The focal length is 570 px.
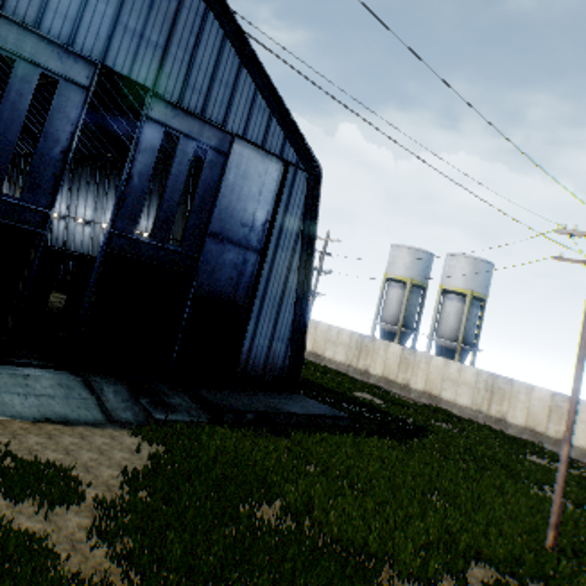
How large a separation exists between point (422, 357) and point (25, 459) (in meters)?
38.1

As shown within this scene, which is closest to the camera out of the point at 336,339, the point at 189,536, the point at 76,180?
the point at 189,536

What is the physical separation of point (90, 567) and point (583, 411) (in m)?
37.3

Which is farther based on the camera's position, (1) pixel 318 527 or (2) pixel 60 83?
(2) pixel 60 83

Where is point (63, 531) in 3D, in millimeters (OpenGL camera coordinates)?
(-4224, -4227, -11051)

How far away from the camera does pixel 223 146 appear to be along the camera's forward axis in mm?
23369

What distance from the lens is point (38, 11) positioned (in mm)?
16529

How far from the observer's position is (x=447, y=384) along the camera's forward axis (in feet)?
151

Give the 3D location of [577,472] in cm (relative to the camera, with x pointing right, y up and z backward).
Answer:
(1573, -950, -3666)

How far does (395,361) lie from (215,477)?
3477 cm

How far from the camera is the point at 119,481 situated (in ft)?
46.3

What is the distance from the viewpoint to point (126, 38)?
19.1m

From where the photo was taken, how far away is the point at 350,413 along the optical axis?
31808 millimetres

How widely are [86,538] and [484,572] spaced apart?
32.7 feet

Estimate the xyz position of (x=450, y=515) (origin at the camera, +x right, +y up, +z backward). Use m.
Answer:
(4.34, -6.05, -18.39)

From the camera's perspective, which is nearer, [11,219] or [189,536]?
[189,536]

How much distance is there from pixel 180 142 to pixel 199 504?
13.5 m

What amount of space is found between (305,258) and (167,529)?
18.3 metres

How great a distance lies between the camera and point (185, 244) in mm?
22962

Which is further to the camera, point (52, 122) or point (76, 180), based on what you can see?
point (76, 180)

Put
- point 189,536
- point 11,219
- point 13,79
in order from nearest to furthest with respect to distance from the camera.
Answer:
point 189,536, point 13,79, point 11,219

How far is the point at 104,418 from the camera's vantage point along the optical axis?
18261 millimetres

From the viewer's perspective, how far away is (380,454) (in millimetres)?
23806
